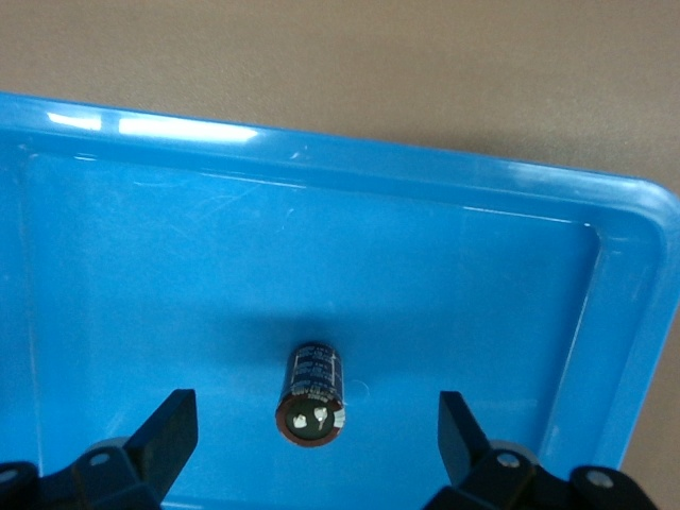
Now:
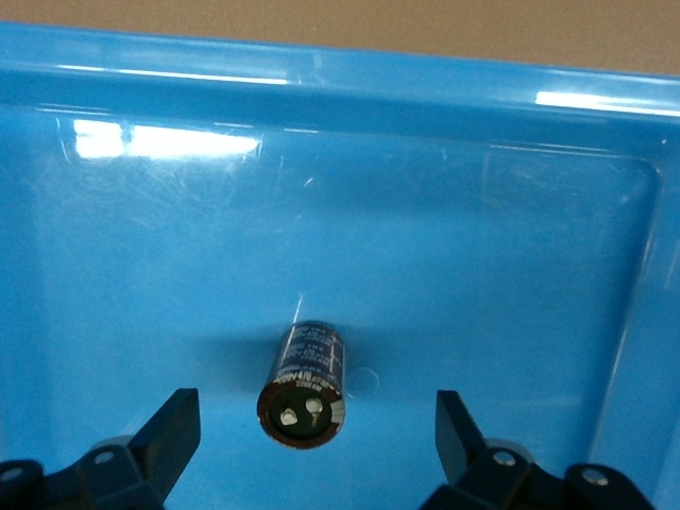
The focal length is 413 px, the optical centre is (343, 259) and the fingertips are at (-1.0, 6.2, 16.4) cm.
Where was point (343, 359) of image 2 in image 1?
[342, 374]
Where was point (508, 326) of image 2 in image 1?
[478, 343]
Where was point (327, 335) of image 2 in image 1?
[329, 354]
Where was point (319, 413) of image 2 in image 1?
[325, 419]
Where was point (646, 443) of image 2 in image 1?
[587, 433]
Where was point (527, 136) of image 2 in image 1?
[496, 202]
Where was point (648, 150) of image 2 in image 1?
[591, 220]
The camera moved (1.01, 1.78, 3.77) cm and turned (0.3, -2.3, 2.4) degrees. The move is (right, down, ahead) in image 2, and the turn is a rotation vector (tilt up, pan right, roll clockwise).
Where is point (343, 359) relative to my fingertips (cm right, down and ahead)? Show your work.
In image 1: (342, 374)
Lens distortion: small
Corrected for the turn = (342, 374) rotated by (-0.3, 2.3, -2.4) degrees = (363, 376)
Parallax in x = 363 - 343 = 20 px
Pixels from centre = 363 - 343 = 20 px
Depth = (focal length * move right - pixels from centre * move ahead) / parallax = (413 * 1.01 - 20 * 3.77) / 20 = (417.13 - 75.4) / 20 = 341.73 / 20 = 17.1 cm
Right of the camera = (x - centre x) * depth / focal length = (343 - 343) * 17.1 / 413 = 0.0 cm
Down from the camera = (y - centre y) * depth / focal length = (359 - 259) * 17.1 / 413 = 4.1 cm
From the fingertips = (right, down, depth) - fingertips = (0.0, 4.1, 17.1) - (-1.0, 6.2, 16.4) = (1.0, -2.1, 0.7) cm
Between the fingers? no
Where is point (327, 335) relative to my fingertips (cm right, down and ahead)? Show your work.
In image 1: (329, 354)
Lens distortion: small
Corrected for the turn = (329, 354) rotated by (-0.3, 2.3, -2.4) degrees = (350, 356)
Parallax in x = 350 - 327 = 23 px
Pixels from centre = 350 - 343 = 7 px
Depth = (focal length * move right - pixels from centre * move ahead) / parallax = (413 * 1.01 - 7 * 3.77) / 23 = (417.13 - 26.39) / 23 = 390.74 / 23 = 17.0 cm
Right of the camera = (x - centre x) * depth / focal length = (327 - 343) * 17.0 / 413 = -0.7 cm
Down from the camera = (y - centre y) * depth / focal length = (335 - 259) * 17.0 / 413 = 3.1 cm
From the fingertips = (right, down, depth) - fingertips = (-0.7, 3.1, 17.0) - (-1.0, 6.2, 16.4) = (0.3, -3.1, 0.6) cm
Between the fingers? no
